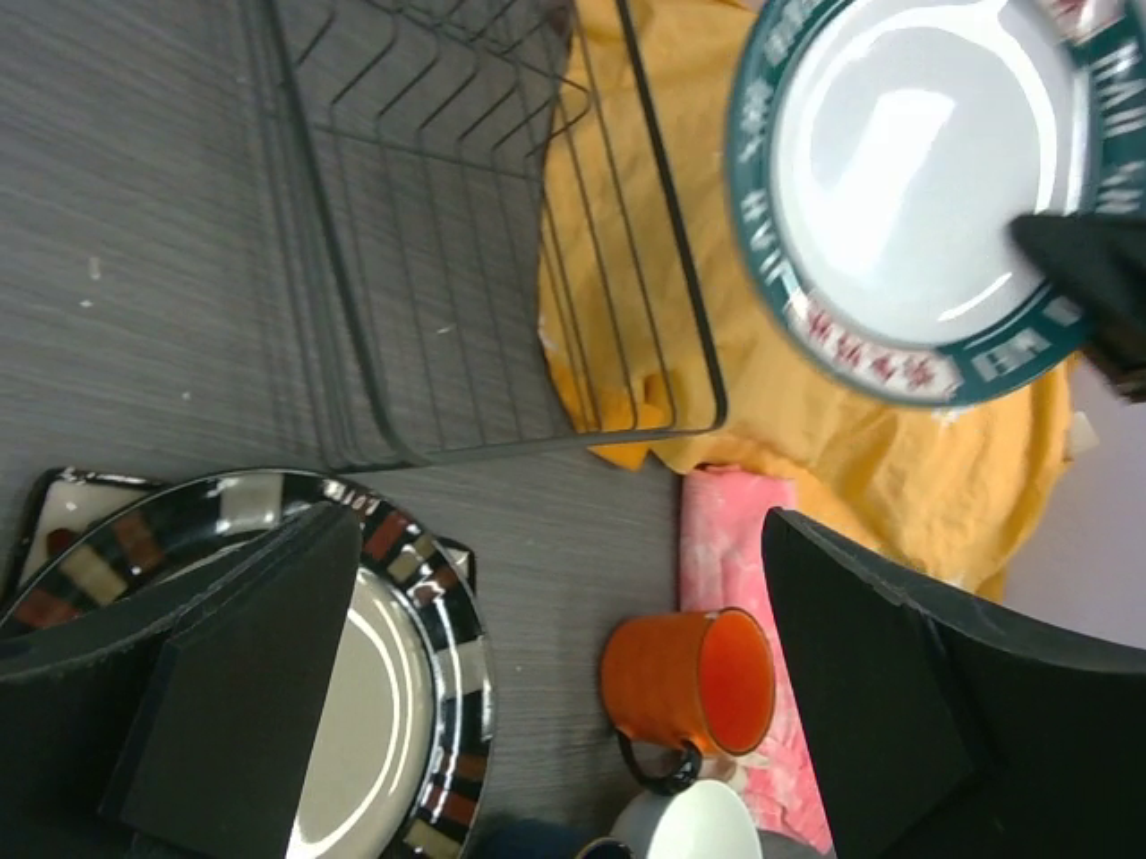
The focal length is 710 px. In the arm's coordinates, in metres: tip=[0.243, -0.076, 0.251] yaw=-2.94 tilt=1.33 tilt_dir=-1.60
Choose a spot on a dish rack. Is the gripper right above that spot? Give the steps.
Dish rack: pixel (412, 115)
Where the gripper would land: (188, 612)
Gap right in the picture ≈ 0.076 m
Gap up in the picture ≈ 0.328 m
Picture right, in the arm's axes = (cos(yaw), sin(yaw)) = (cos(-2.94), sin(-2.94)) = (-0.980, -0.200)
Picture up, in the arm's axes = (-sin(yaw), cos(yaw)) = (0.200, -0.980)
Move = gap right · picture right + gap up · picture up = 0.076 · (-0.980, -0.200) + 0.328 · (0.200, -0.980) = (-0.009, -0.337) m
Target = tip + move = (0.243, -0.076) + (-0.009, -0.337) = (0.234, -0.413) m
Length of the move = √((-0.009)² + (-0.337)²) = 0.337 m
Lined up (within 0.02 m)? 0.337 ≥ 0.02, so no
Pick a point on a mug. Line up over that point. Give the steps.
Mug: pixel (686, 675)
Where the gripper would land: (188, 612)
Gap right in the picture ≈ 0.260 m
Gap up in the picture ≈ -0.022 m
Picture right, in the arm's axes = (cos(yaw), sin(yaw)) = (cos(-2.94), sin(-2.94)) = (-0.980, -0.200)
Picture up, in the arm's axes = (-sin(yaw), cos(yaw)) = (0.200, -0.980)
Move = gap right · picture right + gap up · picture up = 0.260 · (-0.980, -0.200) + (-0.022) · (0.200, -0.980) = (-0.259, -0.030) m
Target = tip + move = (0.243, -0.076) + (-0.259, -0.030) = (-0.016, -0.106) m
Length of the move = √((-0.259)² + (-0.030)²) = 0.261 m
Lined up before the move (within 0.02 m)? 0.261 ≥ 0.02, so no
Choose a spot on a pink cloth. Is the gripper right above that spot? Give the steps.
Pink cloth: pixel (726, 501)
Where the gripper would land: (188, 612)
Gap right in the picture ≈ 0.371 m
Gap up in the picture ≈ 0.113 m
Picture right, in the arm's axes = (cos(yaw), sin(yaw)) = (cos(-2.94), sin(-2.94)) = (-0.980, -0.200)
Picture up, in the arm's axes = (-sin(yaw), cos(yaw)) = (0.200, -0.980)
Move = gap right · picture right + gap up · picture up = 0.371 · (-0.980, -0.200) + 0.113 · (0.200, -0.980) = (-0.341, -0.185) m
Target = tip + move = (0.243, -0.076) + (-0.341, -0.185) = (-0.098, -0.261) m
Length of the move = √((-0.341)² + (-0.185)²) = 0.388 m
Lined up (within 0.02 m)? 0.388 ≥ 0.02, so no
